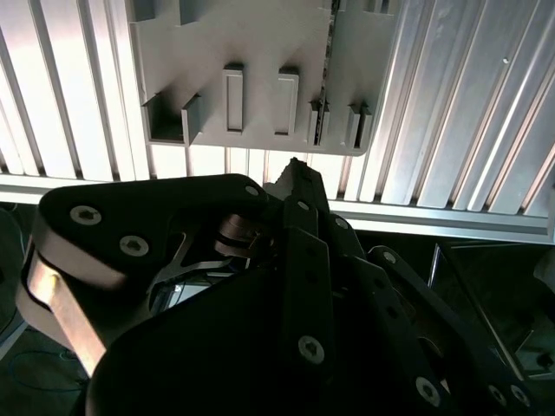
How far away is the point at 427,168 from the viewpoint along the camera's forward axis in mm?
347

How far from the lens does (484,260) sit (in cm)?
138.2

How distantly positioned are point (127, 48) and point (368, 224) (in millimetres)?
296

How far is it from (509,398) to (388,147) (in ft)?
0.921

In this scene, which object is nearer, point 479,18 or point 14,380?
point 479,18

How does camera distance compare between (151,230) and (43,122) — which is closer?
(151,230)

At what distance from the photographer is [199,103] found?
31.2cm

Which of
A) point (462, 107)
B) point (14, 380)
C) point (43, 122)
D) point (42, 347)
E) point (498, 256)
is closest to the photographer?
point (462, 107)

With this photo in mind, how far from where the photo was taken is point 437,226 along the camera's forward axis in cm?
38.3

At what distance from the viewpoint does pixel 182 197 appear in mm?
99

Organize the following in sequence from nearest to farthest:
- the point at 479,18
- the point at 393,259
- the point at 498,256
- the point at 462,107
the point at 393,259, the point at 479,18, the point at 462,107, the point at 498,256

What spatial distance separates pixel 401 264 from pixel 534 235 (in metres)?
0.361

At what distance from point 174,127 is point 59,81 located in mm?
116

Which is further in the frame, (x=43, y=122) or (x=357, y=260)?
(x=43, y=122)

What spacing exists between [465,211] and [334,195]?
145 millimetres

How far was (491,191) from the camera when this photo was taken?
0.358 m

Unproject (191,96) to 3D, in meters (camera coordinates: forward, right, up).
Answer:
(0.309, -0.077, 0.098)

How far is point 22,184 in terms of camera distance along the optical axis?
1.225 feet

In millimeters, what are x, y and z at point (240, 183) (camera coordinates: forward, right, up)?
(118, -12, 8)

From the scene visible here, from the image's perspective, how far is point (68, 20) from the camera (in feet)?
0.933

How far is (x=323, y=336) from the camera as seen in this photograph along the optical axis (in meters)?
0.071

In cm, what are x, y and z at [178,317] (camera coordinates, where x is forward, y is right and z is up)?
(7.1, -2.0, -2.3)

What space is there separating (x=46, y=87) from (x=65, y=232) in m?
0.318
